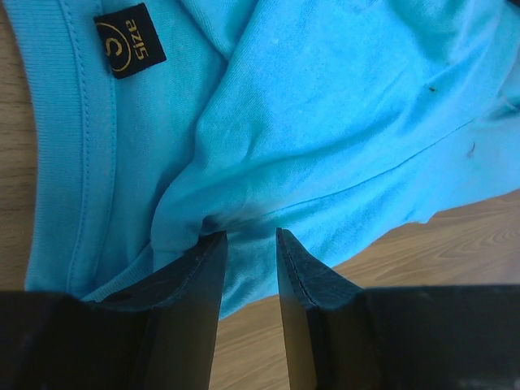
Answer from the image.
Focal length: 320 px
Given the t-shirt at (335, 122) and the small black cloth label at (127, 32), the closer one to the gripper is the t-shirt.
